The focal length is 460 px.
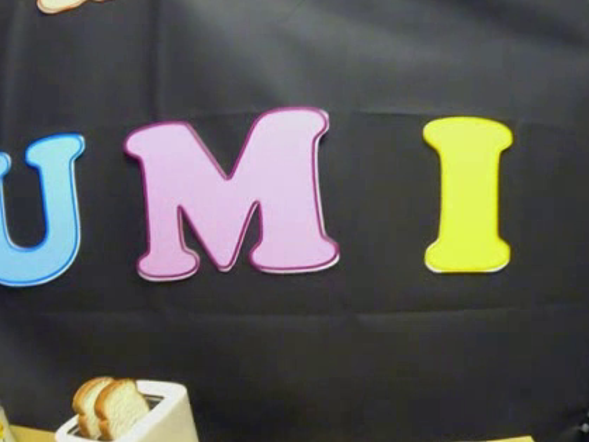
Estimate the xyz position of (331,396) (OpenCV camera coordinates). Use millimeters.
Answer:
(67, 350, 744)

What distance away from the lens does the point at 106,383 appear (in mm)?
516

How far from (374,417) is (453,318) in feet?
0.82

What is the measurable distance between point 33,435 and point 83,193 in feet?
1.80

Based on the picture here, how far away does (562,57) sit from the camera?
29.45 inches

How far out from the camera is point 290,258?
0.74 metres

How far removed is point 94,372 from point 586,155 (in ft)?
3.49

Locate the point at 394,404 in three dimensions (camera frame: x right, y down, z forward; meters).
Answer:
(0.185, 0.373, 0.744)

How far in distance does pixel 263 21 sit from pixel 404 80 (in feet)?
0.90

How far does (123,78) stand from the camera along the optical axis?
747 mm

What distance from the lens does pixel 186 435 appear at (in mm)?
585

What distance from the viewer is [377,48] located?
2.455 ft

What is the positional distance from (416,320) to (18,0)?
1.12 m

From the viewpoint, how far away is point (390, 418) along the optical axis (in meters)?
0.74

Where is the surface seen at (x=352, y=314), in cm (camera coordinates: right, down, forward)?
(9.8, 17.8, 74.4)

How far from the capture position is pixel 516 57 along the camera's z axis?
74.8 cm

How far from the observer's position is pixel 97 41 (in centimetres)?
74.5

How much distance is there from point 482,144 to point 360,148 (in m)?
0.22
